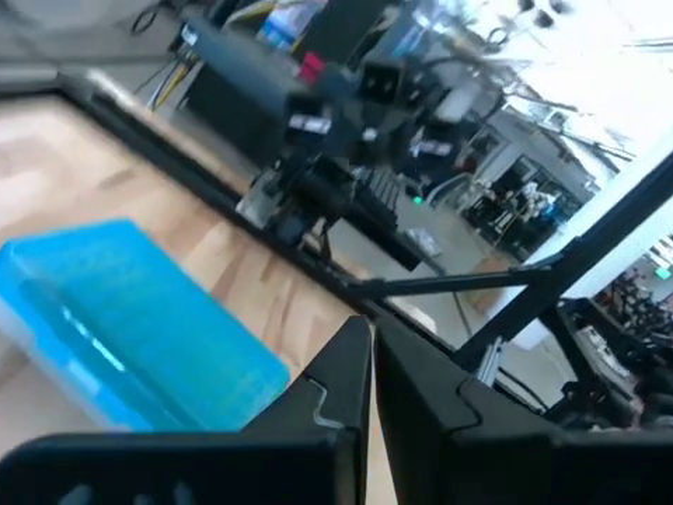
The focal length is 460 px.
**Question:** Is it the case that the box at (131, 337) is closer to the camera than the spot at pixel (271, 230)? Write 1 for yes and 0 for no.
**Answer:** 1

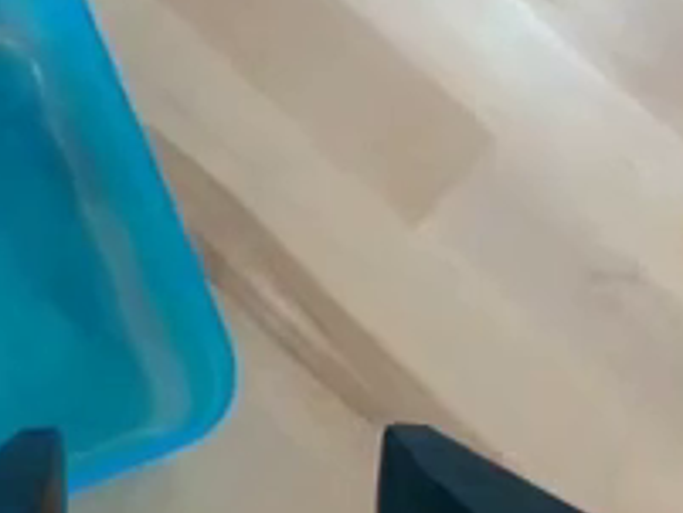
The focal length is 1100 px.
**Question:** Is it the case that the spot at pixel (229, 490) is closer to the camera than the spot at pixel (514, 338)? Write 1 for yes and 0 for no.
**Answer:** 1

